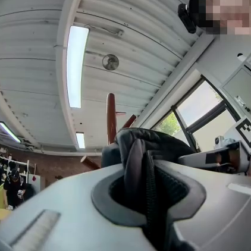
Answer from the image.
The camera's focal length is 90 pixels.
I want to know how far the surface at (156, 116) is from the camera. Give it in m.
That's 2.410 metres.
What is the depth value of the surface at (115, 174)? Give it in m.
Estimated at 0.084 metres.
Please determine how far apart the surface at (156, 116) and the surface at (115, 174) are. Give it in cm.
Approximately 250.3 centimetres.
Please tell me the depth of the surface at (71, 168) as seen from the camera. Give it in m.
Around 3.562 metres.
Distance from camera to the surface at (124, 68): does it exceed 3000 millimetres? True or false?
false
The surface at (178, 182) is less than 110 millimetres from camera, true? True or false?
true
